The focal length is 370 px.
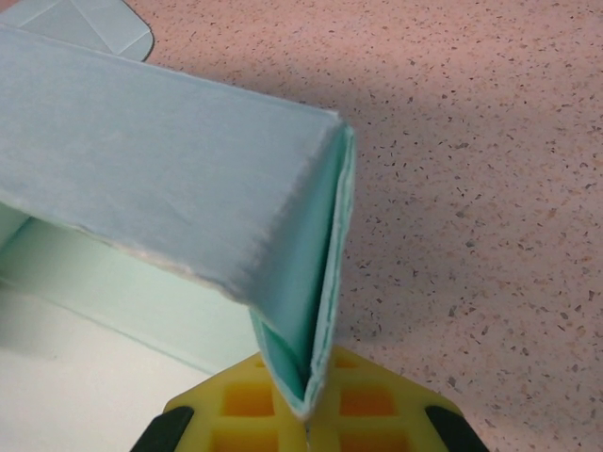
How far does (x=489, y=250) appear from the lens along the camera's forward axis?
0.607ft

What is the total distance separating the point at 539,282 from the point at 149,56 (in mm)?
336

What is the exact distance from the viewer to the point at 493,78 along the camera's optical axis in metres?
0.23

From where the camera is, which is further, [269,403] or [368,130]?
[368,130]

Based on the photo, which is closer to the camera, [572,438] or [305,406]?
[305,406]

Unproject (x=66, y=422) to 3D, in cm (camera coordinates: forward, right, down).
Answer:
(18.0, -11.7, 9.5)

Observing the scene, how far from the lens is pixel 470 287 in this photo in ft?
0.59

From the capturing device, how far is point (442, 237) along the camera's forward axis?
7.61 inches

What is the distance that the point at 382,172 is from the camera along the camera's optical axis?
0.22 meters

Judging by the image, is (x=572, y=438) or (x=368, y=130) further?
(x=368, y=130)

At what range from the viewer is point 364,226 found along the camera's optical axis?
20.7 cm

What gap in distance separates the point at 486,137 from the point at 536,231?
0.06 meters

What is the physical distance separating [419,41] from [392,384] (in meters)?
0.25

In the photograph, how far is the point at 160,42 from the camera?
0.32 meters

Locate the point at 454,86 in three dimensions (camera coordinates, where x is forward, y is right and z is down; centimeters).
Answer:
(23.0, 9.5, -9.0)

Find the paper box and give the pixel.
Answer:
(161,169)

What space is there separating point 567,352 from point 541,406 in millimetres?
26

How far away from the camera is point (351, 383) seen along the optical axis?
71 millimetres
